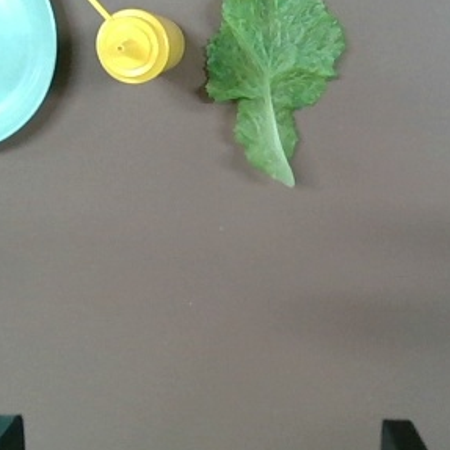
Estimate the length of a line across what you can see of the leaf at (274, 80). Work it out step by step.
True span ≈ 10.5 cm
Edges: (207, 54), (319, 97)
Apparent span = √((319 − 207)² + (97 − 54)²) = 120 px
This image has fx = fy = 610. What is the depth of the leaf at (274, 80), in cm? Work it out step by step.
Distance from the camera = focal length × true span / apparent span = 610 × 10.5 / 120 = 53.4 cm
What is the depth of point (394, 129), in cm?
55.5
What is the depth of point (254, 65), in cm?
51.8
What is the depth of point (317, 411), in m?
0.632
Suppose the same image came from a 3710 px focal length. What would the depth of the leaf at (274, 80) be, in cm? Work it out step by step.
Distance from the camera = focal length × true span / apparent span = 3710 × 10.5 / 120 = 324.6 cm
